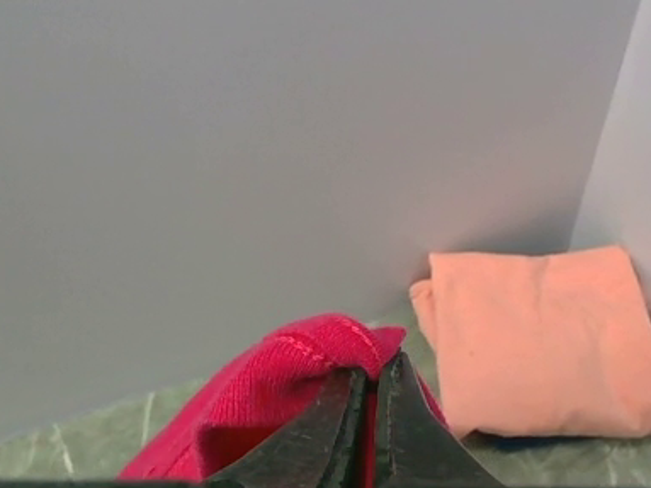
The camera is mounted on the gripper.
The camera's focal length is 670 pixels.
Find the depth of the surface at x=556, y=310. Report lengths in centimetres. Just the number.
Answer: 67.5
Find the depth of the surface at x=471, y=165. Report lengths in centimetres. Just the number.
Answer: 65.8
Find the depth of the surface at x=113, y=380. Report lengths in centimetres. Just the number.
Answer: 66.9
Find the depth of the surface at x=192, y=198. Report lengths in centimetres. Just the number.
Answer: 57.3
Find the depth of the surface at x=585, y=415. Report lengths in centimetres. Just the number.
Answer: 58.7
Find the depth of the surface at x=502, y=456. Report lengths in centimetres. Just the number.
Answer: 61.3
